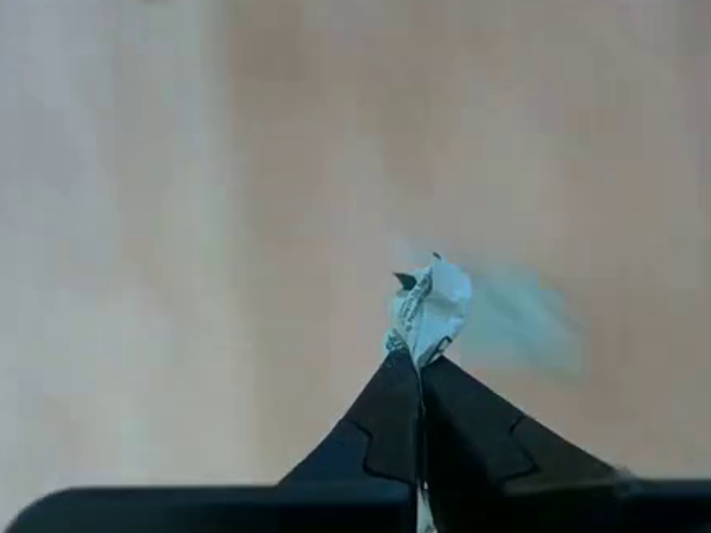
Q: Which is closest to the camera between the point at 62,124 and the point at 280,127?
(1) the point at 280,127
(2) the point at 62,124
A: 1
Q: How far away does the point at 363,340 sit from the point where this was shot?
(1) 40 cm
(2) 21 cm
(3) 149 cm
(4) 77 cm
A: 2
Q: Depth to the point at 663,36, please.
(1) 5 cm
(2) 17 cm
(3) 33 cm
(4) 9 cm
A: 2
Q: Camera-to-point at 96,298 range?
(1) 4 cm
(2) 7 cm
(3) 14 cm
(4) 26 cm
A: 4
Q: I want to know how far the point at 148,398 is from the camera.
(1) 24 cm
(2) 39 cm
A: 1
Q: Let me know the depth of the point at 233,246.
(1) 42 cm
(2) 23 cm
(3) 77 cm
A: 2
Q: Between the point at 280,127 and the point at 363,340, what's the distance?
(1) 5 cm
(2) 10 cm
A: 2
